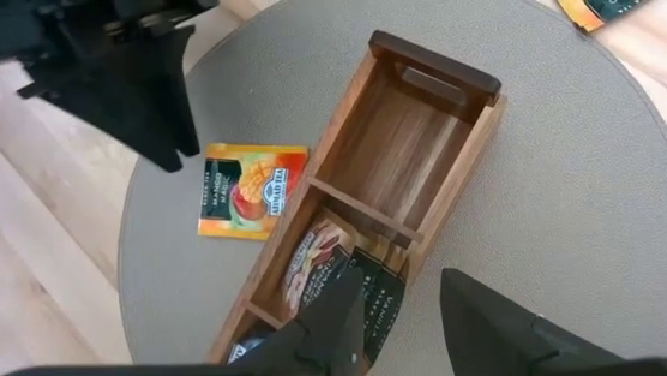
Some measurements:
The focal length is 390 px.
At what distance from the camera does the orange-yellow tea sachet at (253, 173) appear?
Answer: 27.0 cm
the wooden tray at (415, 119) relative to the jaws, all three axes please
Answer: 1.8 cm right, then 2.9 cm up, then 15.2 cm forward
The orange-yellow tea sachet at (253, 173) sideways from the fingers: how far?
Answer: 9.1 cm left
